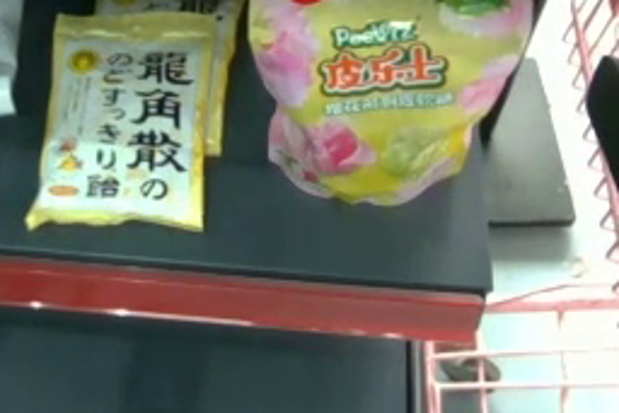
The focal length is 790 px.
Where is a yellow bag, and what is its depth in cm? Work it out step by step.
Position in the image: (122, 155)
Edge pixels: (48, 116), (203, 126)
Size in the image = √((203 − 48)² + (126 − 116)²) = 155 px
Real size ≈ 12.3 cm
Distance = focal length × real size / size in the image = 790 × 12.3 / 155 = 62.7 cm
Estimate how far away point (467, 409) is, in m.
0.95
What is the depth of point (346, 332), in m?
0.60
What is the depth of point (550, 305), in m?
0.99
